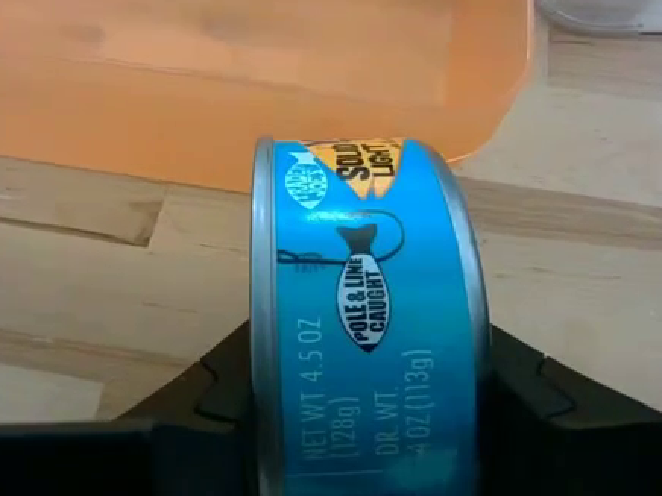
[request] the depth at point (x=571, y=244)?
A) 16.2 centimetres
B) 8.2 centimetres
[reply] A) 16.2 centimetres
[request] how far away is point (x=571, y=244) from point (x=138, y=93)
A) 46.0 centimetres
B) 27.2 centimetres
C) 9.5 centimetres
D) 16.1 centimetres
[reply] D) 16.1 centimetres
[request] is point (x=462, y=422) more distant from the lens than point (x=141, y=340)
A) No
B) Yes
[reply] A) No
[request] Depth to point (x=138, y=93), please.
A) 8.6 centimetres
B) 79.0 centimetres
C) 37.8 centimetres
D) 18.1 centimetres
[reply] D) 18.1 centimetres
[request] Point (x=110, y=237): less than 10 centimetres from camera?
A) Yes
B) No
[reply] B) No
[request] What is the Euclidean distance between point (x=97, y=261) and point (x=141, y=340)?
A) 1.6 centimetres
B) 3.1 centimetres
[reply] B) 3.1 centimetres
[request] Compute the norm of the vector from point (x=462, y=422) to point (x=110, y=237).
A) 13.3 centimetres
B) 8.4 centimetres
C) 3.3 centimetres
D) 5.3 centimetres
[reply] A) 13.3 centimetres
